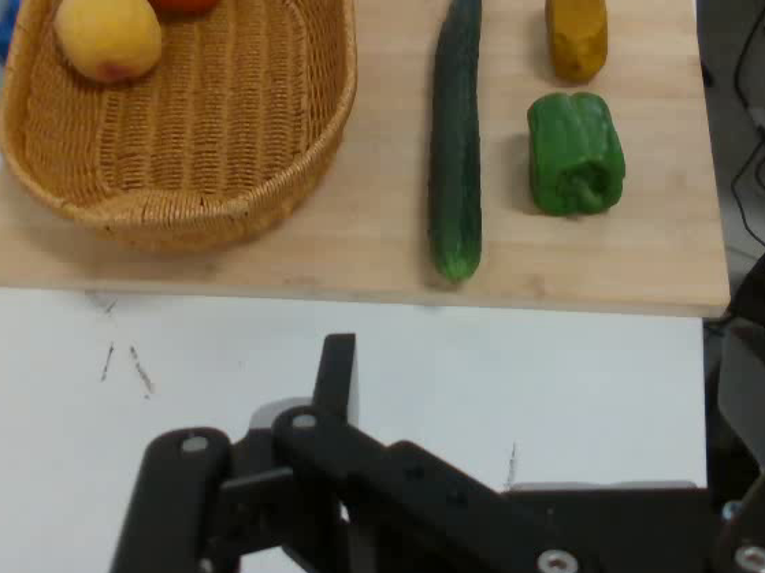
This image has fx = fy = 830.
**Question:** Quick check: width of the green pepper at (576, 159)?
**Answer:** approximately 62 millimeters

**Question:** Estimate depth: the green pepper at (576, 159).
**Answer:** approximately 574 millimeters

